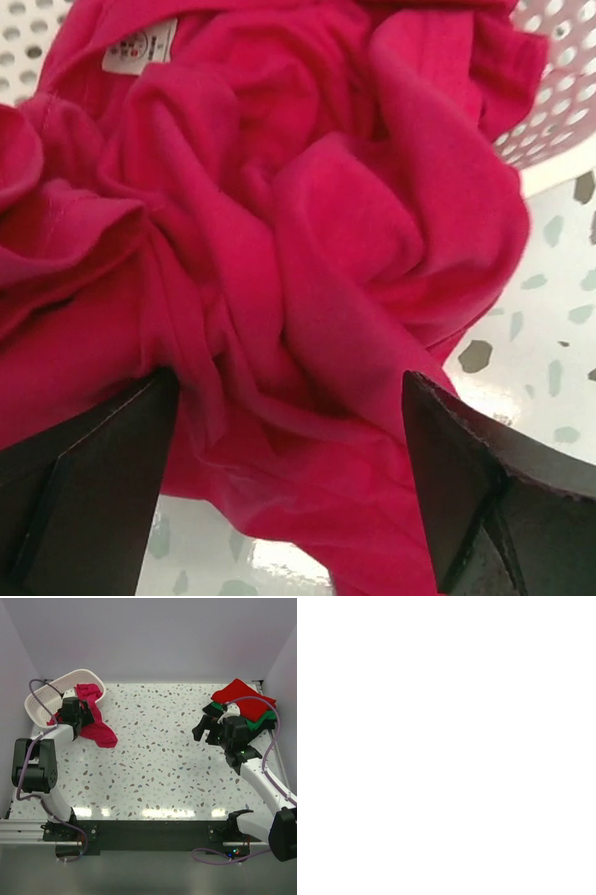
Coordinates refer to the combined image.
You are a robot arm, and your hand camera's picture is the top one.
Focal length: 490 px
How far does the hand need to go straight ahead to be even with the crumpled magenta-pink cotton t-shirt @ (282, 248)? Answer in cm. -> ~1.7 cm
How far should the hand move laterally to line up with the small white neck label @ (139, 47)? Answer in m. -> left 0.064 m
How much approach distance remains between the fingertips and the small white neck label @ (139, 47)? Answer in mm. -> ~133 mm
